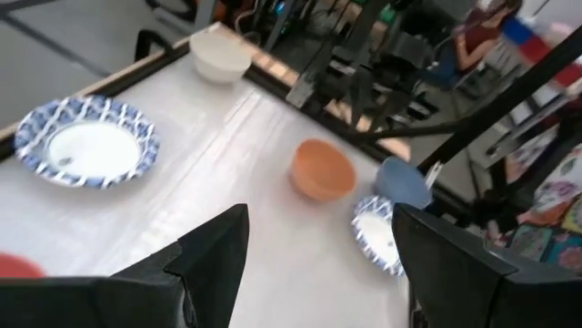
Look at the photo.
(1) Does the orange bowl at pixel (322, 169) come in wider than 0.3 metres?
(A) Yes
(B) No
Solution: (B) No
(2) i want the orange bowl at pixel (322, 169) where the blue bowl at pixel (398, 185) is. how far left/right, up/down and forward/back in camera terms?
(A) left: 0.22 metres, down: 0.04 metres, forward: 0.09 metres
(B) right: 0.22 metres, up: 0.04 metres, forward: 0.09 metres
(C) right: 0.22 metres, down: 0.04 metres, forward: 0.09 metres
(D) left: 0.22 metres, up: 0.04 metres, forward: 0.09 metres
Solution: (C) right: 0.22 metres, down: 0.04 metres, forward: 0.09 metres
